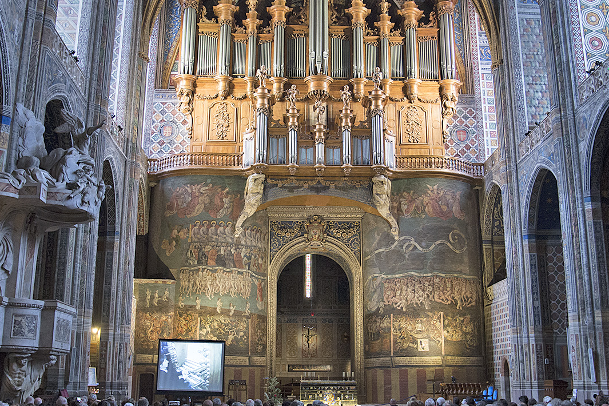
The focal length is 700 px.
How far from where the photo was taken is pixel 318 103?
83.5ft

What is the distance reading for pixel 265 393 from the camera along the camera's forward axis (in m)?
23.6

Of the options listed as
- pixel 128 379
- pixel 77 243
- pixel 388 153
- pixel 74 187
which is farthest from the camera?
pixel 388 153

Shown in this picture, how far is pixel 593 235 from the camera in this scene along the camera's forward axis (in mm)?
16346

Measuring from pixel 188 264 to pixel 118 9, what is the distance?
28.1 ft

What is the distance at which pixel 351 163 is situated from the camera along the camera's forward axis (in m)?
24.8

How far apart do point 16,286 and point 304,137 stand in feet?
49.6

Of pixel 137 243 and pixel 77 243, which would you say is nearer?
pixel 77 243

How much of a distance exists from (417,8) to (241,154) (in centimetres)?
921

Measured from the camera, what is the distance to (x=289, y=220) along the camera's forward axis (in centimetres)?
2570

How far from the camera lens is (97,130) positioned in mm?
16877

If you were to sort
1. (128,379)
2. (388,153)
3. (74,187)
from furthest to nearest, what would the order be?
(388,153) → (128,379) → (74,187)

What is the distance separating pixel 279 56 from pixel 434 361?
40.5ft

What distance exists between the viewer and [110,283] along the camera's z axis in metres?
20.1

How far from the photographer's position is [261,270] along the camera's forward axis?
82.1 feet

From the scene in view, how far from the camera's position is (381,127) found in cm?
2494

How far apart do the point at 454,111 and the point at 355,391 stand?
35.9 feet

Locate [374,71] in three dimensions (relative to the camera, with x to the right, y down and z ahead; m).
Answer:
(2.61, -4.90, 26.06)

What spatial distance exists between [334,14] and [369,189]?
789 cm

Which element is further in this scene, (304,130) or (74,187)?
(304,130)

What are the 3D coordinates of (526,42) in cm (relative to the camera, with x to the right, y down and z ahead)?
(715, -516, 2238)

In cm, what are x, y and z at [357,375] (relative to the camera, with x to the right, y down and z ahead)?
(188, 609, 2459)

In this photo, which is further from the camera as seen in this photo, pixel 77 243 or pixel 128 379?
pixel 128 379
